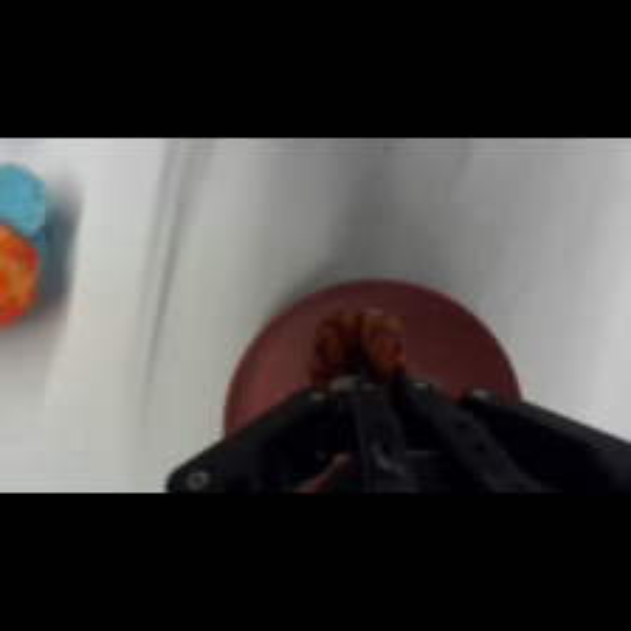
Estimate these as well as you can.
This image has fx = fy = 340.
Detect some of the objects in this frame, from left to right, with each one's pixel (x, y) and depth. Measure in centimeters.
1. blue fuzzy toy: [23, 198]; 20.3 cm
2. red plate: [446, 342]; 21.7 cm

